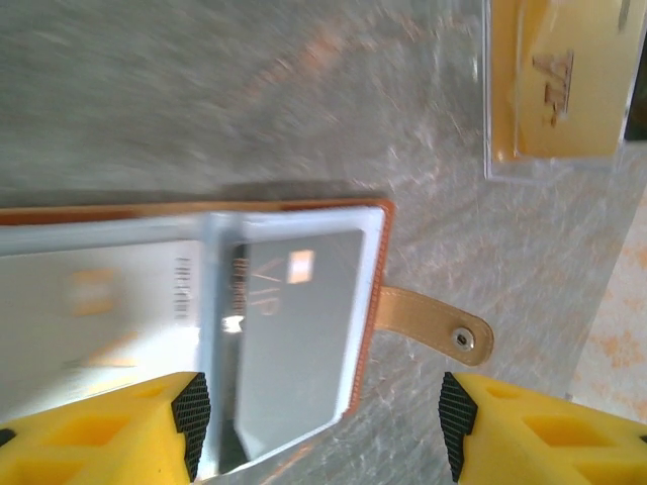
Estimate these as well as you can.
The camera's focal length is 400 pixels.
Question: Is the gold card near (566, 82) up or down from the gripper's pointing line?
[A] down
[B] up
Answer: [B]

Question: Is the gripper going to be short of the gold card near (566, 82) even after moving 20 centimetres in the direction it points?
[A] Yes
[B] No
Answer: [B]

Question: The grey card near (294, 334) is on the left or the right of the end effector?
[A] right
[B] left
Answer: [B]

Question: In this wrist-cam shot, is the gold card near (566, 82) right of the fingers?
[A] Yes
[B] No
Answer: [A]

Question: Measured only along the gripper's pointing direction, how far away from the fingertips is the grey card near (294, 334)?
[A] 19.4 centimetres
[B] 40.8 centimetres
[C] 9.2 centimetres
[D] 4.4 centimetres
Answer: [D]

